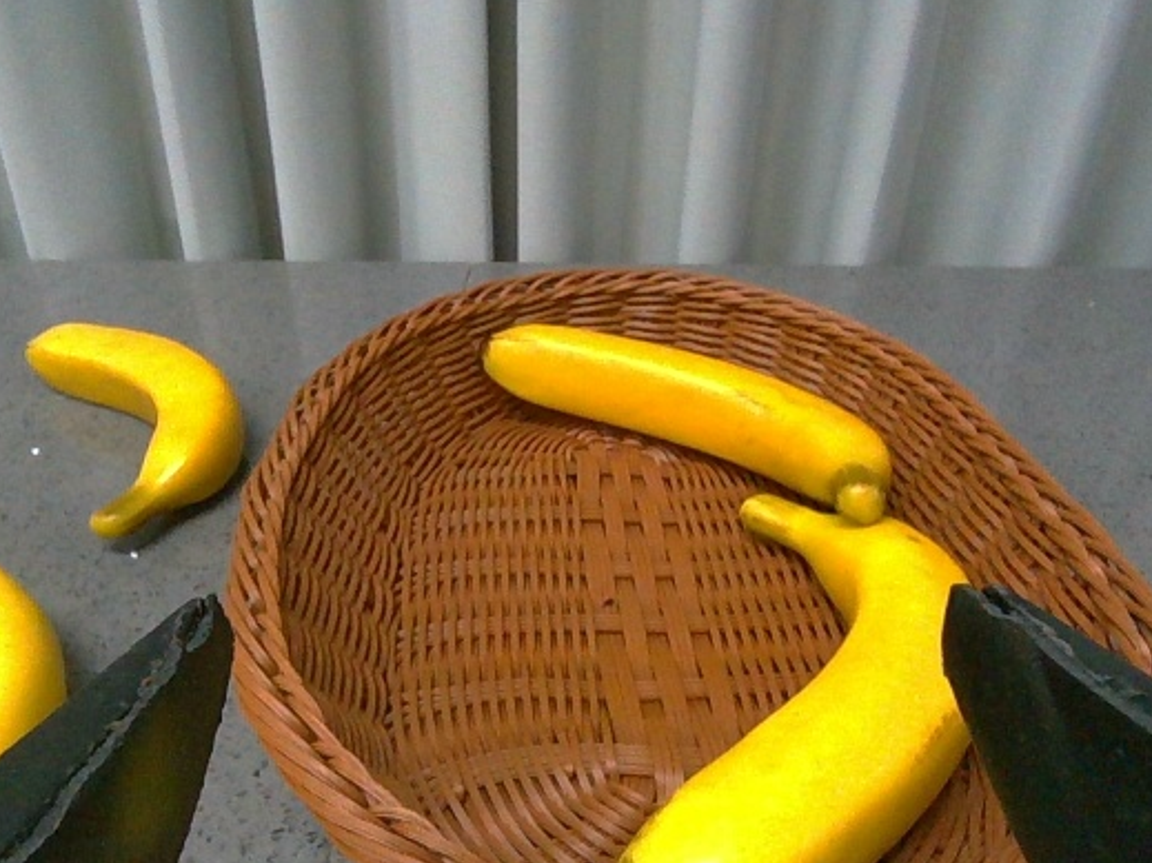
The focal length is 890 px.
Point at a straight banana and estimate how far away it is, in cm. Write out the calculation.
Pixel: (689, 407)
Opposite edges: (498, 333), (888, 476)
Span in the image = √((888 − 498)² + (476 − 333)²) = 415 px
Real span ≈ 17.5 cm
Depth = focal length × real span / span in the image = 890 × 17.5 / 415 = 37.5 cm
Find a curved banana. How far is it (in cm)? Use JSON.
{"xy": [822, 762], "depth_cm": 20.6}
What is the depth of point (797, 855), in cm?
18.9
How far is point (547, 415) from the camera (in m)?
0.417
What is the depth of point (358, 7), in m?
0.592
